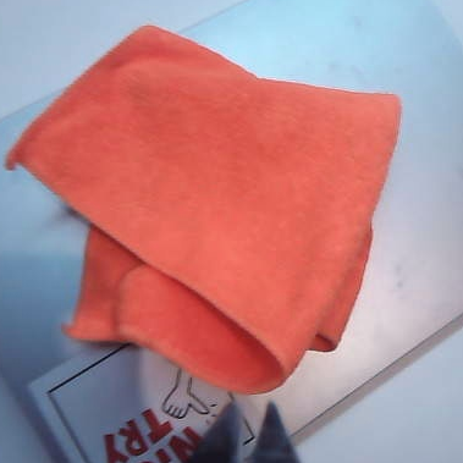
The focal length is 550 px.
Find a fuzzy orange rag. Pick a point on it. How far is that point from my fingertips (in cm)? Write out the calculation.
Where the fingertips would meet: at (251, 425), depth: about 9.5 cm
Fuzzy orange rag: at (226, 186), depth: about 28.0 cm
Ahead = object depth - fingertip depth = 28.0 - 9.5 = 18.5 cm
Right of the fingertips: about -3.1 cm
Down from the fingertips: about -4.6 cm
Total distance = sqrt(ahead^2 + right^2 + down^2) = sqrt(18.5^2 + (-3.1)^2 + (-4.6)^2) = 19.3 cm
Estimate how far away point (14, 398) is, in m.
0.30
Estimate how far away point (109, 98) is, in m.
0.28
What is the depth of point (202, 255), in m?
0.26
